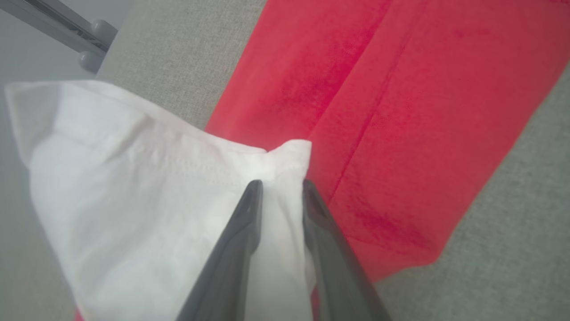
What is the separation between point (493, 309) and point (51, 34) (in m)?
0.66

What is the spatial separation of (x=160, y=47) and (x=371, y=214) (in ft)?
0.66

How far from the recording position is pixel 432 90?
102 millimetres

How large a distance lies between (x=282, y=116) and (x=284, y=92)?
0.48 inches

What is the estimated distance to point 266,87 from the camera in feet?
0.39

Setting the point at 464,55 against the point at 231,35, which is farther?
the point at 231,35

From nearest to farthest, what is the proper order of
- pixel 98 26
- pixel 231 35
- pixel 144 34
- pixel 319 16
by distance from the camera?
pixel 319 16
pixel 231 35
pixel 144 34
pixel 98 26

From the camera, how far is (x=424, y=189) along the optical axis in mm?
96

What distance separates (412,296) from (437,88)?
0.10 metres

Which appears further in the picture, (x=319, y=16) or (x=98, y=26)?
(x=98, y=26)

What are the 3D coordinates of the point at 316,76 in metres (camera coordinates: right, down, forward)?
(0.018, -0.042, 0.116)

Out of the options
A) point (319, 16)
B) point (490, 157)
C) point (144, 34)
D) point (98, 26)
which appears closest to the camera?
point (490, 157)

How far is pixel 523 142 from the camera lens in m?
0.10

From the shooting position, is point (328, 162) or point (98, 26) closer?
point (328, 162)

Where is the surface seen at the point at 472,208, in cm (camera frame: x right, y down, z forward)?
(9.3, 2.6, 10.4)

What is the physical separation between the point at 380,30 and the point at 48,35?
562mm

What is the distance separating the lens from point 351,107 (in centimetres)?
10.8

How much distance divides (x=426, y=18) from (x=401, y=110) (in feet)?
0.17

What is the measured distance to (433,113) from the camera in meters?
0.10

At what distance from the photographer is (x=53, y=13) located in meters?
0.37

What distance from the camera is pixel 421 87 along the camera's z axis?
0.10 m

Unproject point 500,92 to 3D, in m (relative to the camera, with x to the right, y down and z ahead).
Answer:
(0.103, -0.030, 0.098)

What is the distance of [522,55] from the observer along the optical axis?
0.10m
